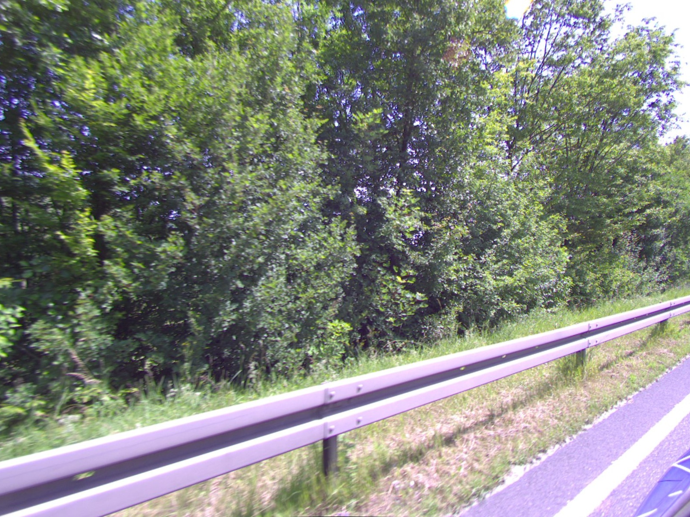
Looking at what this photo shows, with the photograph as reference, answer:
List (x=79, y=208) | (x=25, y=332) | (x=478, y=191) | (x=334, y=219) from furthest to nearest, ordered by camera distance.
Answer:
(x=478, y=191), (x=334, y=219), (x=79, y=208), (x=25, y=332)

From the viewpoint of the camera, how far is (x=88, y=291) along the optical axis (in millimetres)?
4413

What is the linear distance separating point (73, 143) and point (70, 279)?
1.51 metres

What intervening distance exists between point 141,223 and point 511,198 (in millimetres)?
7719

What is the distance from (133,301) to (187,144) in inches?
78.1

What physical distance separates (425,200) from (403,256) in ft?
3.70

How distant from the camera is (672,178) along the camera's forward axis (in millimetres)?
22290

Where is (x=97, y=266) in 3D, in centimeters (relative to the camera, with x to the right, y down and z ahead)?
(-272, 9, 469)

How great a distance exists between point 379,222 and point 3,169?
5.31m

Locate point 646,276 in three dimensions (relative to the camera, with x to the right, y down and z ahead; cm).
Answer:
(1234, 72, 1760)

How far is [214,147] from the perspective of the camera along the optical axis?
562cm

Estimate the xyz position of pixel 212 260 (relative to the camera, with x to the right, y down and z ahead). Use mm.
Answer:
(-1566, 21, 5056)

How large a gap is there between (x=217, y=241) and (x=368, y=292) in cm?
287

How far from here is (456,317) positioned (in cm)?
968

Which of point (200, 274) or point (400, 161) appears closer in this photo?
point (200, 274)

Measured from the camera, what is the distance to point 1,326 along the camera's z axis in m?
4.64

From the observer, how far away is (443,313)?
872 centimetres

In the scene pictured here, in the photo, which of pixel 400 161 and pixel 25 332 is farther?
pixel 400 161

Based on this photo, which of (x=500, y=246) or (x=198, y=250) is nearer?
(x=198, y=250)

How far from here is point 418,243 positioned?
9.00 meters

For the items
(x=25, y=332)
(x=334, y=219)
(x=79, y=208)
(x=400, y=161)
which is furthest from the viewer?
(x=400, y=161)

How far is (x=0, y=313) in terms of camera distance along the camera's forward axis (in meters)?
4.21

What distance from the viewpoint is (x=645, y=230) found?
19.9 meters
